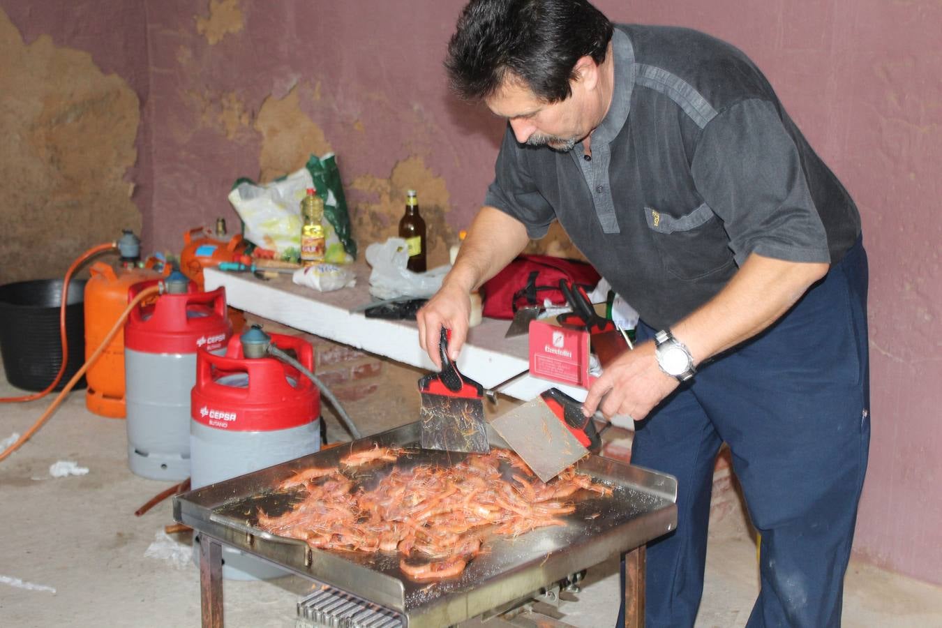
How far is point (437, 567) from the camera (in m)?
1.913
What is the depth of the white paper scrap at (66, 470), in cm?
437.1
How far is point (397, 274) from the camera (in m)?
4.277
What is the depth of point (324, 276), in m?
4.480
